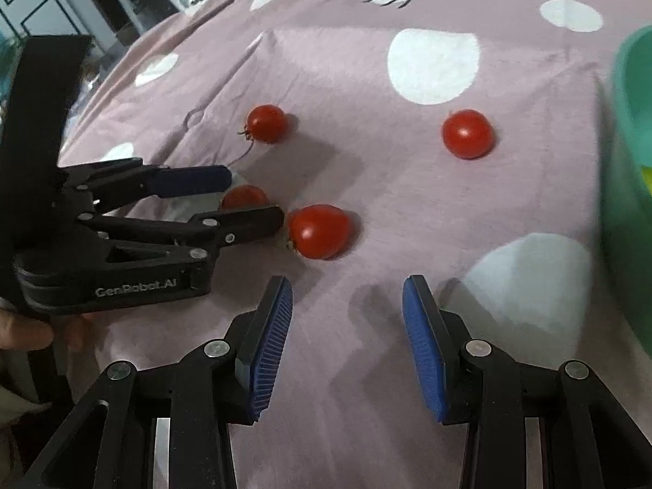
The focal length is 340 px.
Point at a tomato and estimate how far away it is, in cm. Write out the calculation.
Location: (319, 228)
Edges: (289, 231), (351, 231)
Span in pixels = 351 − 289 = 62 px
Real span ≈ 3.1 cm
Distance from the camera = focal length × real span / span in pixels = 340 × 3.1 / 62 = 17.0 cm
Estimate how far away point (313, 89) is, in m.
0.262
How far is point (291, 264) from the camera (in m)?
0.179
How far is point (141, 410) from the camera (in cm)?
5.7
